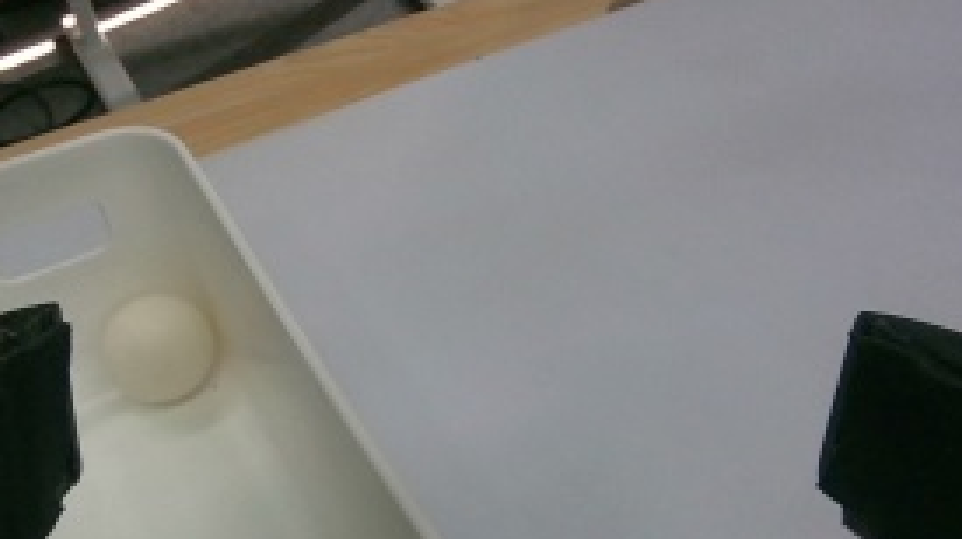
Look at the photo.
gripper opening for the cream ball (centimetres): 3.9
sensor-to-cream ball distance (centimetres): 26.6
